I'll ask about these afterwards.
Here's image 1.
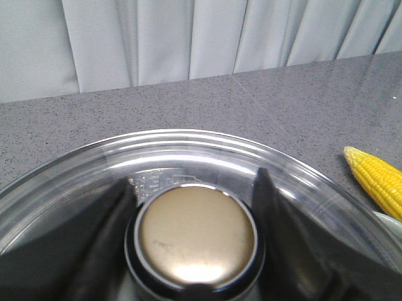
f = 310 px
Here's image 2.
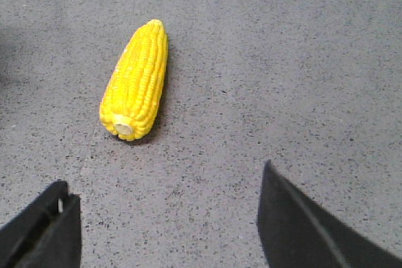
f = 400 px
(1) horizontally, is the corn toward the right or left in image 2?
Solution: left
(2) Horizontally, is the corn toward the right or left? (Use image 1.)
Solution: right
